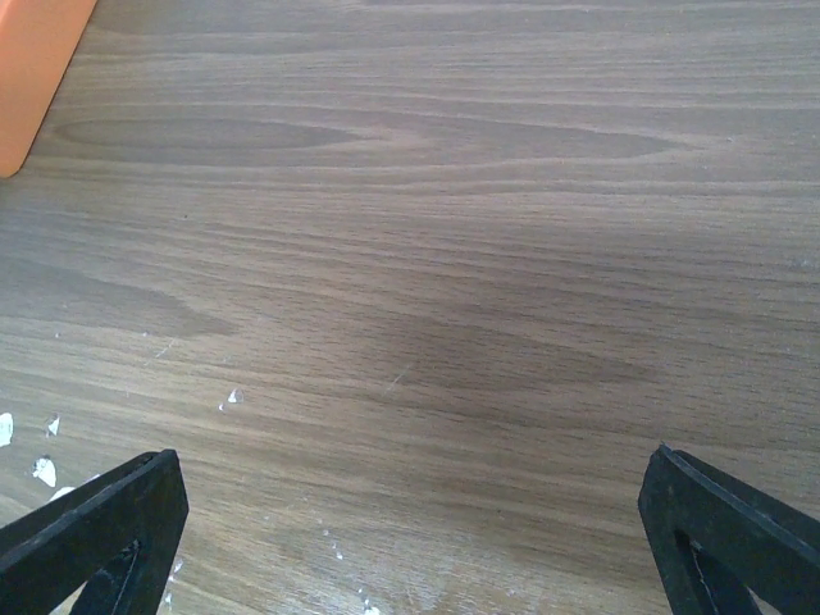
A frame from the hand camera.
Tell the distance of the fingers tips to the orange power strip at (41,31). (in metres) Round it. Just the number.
0.28
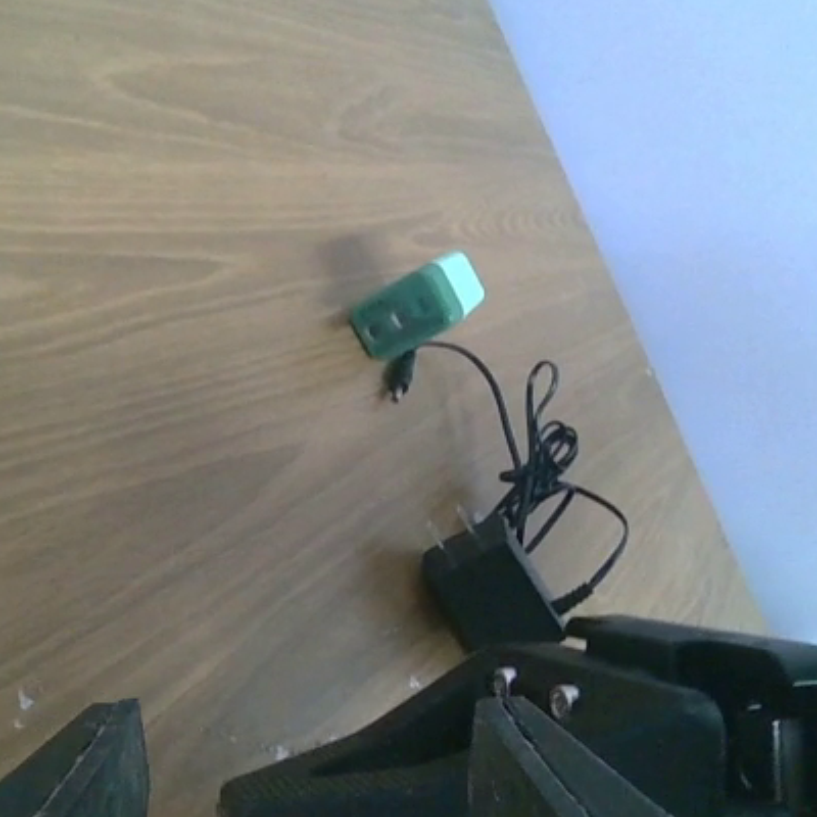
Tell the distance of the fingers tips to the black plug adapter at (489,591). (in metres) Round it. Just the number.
0.21
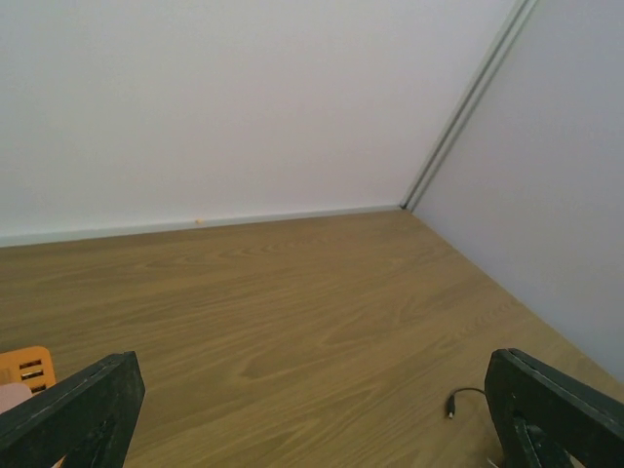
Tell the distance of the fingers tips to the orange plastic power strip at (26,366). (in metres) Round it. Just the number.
0.28
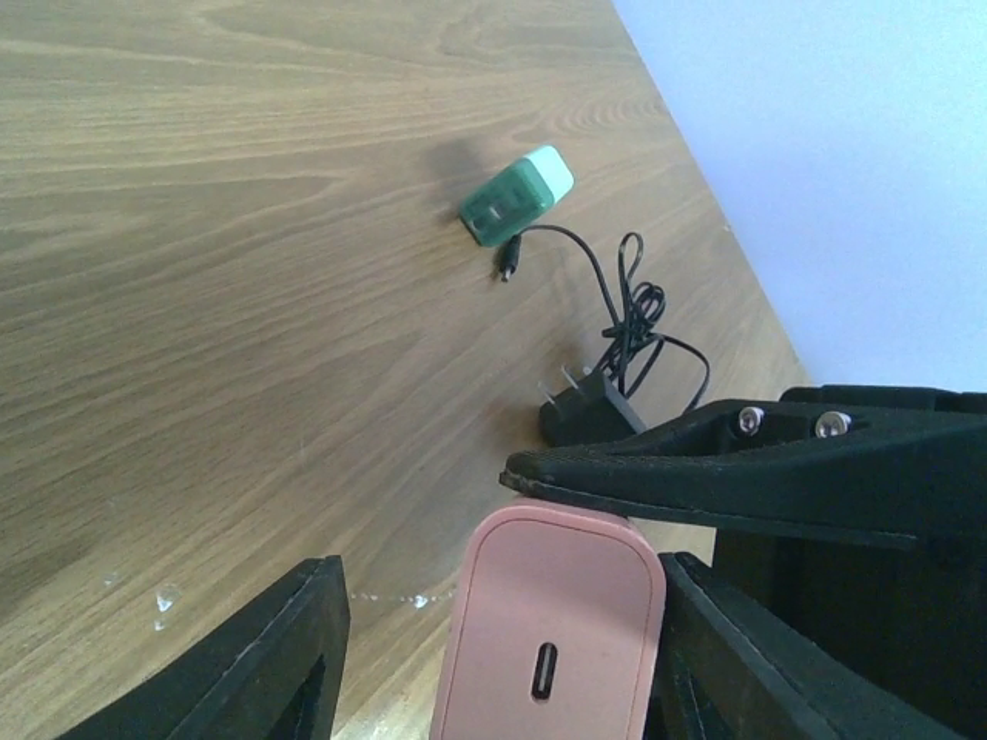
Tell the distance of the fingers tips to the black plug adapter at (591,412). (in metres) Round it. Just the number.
0.17
